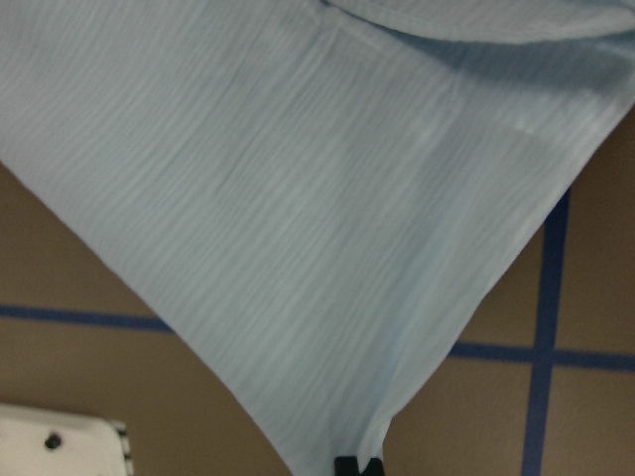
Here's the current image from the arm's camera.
deeper object, pixel (616, 164) vs pixel (217, 442): pixel (217, 442)
pixel (94, 317) observed depth (cm): 29.6
Euclidean distance pixel (417, 455) to pixel (208, 37) (cm): 25.9
depth reading for pixel (584, 289) (cm): 22.4
